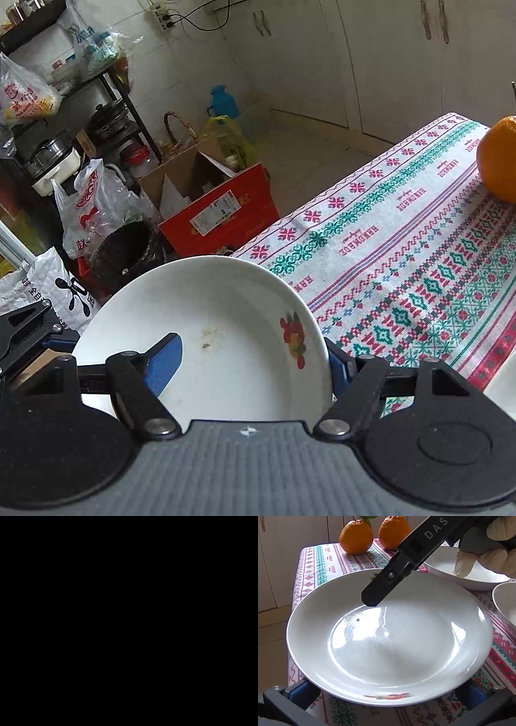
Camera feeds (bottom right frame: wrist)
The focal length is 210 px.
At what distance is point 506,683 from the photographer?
166 mm

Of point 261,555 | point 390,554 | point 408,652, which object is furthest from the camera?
point 261,555

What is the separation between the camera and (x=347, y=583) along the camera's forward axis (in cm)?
22.6

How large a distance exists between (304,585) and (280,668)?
29.56 inches

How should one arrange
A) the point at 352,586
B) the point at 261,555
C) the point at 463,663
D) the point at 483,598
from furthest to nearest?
1. the point at 261,555
2. the point at 483,598
3. the point at 352,586
4. the point at 463,663

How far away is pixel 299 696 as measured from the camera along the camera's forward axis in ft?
0.334

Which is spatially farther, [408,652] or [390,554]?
[390,554]

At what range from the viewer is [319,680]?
11.4 cm

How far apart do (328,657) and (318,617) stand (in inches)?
1.79

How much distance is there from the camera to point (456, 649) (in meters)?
0.168

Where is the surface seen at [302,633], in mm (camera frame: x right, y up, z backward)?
(-71, -10, -161)

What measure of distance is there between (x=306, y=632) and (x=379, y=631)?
0.069 meters

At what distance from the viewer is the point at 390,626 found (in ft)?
0.658

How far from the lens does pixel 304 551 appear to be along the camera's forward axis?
1.638ft

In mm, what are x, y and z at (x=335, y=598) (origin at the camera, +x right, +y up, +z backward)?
(-55, 24, -214)

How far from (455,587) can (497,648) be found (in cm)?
8.5

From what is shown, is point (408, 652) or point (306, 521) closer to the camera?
point (408, 652)

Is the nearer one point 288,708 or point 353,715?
point 288,708

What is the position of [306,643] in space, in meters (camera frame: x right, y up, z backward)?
(-0.065, -0.018, -0.156)

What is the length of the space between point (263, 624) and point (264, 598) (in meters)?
0.176

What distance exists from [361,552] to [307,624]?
31.5 centimetres

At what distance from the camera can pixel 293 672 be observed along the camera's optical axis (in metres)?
0.176

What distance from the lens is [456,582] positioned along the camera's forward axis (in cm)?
29.6
